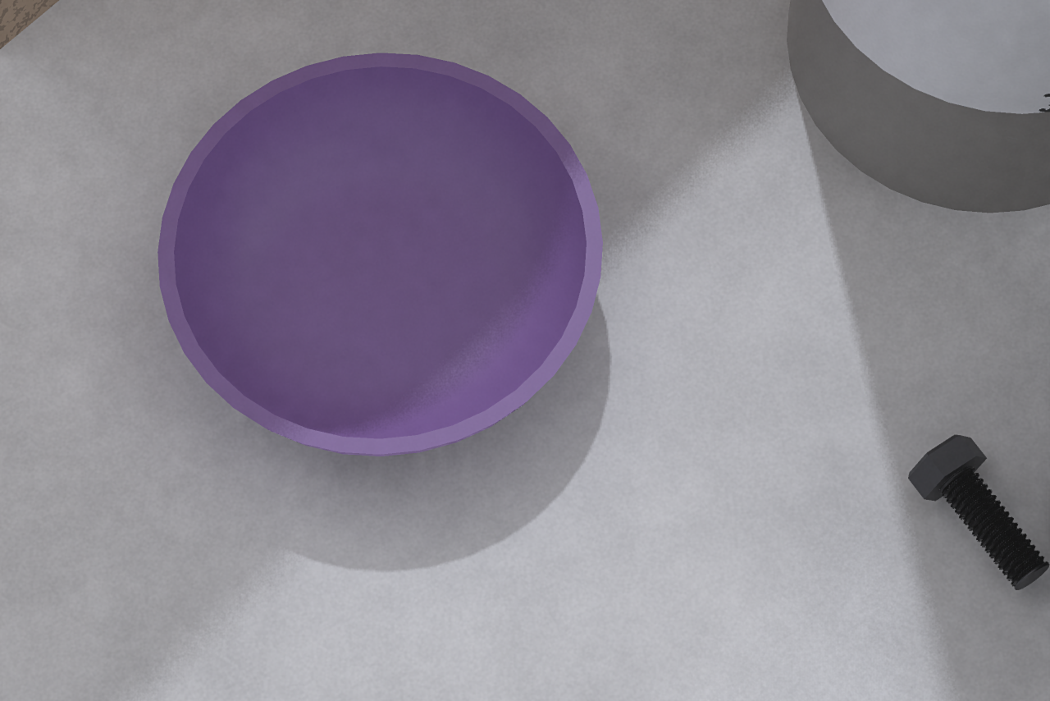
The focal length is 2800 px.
What distance separates the bowl near [380, 254] from the camera (centimetres)? Just the number. Answer: 53.2
Using depth, how far is the bolt near [977, 507] from the bowl near [380, 254] (centimetres)? Just the number. Answer: 12.2
Say the depth of the point at [343, 579]. Answer in centimetres. Just the number. Answer: 51.0
Determine the distance from the point at [313, 158] to the point at [883, 138]. Answer in centimetres. Just the number. Answer: 10.9
